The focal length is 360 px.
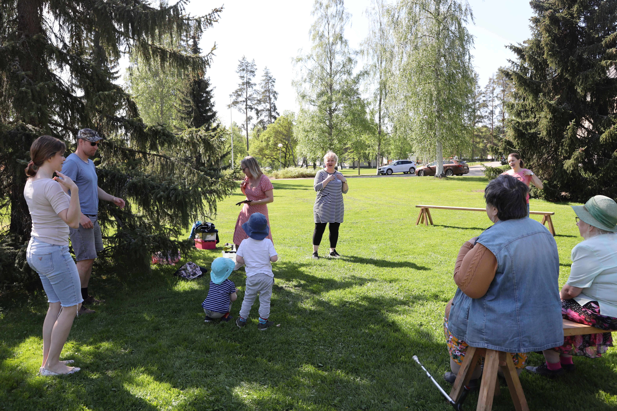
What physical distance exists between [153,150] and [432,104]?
21.9m

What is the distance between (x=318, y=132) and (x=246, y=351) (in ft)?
97.4

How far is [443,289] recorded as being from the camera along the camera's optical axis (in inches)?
202

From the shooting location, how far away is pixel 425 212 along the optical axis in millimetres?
10852

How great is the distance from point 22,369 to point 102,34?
486cm

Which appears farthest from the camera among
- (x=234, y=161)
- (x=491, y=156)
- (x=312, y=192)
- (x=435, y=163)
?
(x=234, y=161)

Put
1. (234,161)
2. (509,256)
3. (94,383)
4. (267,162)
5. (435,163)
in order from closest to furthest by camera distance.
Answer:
1. (509,256)
2. (94,383)
3. (435,163)
4. (234,161)
5. (267,162)

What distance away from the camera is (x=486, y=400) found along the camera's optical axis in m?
2.28

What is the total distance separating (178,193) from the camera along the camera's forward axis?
5.12 metres

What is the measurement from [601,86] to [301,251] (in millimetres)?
14248

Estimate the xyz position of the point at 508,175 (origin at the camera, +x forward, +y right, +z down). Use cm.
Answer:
(239, 133, -20)

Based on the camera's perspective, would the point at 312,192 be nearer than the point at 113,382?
No

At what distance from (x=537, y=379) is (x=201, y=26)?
6.44 m

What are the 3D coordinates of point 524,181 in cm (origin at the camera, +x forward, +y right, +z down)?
(631, 382, -43)

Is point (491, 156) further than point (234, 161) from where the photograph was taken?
No

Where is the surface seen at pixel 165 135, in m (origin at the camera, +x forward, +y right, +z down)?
(6.04, -2.42, -1.19)

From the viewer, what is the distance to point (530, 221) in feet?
7.84

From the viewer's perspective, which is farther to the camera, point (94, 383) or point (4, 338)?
point (4, 338)

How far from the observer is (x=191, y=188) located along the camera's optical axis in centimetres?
521

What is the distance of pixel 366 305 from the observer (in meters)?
4.66

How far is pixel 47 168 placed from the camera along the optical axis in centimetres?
296

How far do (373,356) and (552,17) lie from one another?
1688 cm

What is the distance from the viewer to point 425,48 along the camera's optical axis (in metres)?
23.8
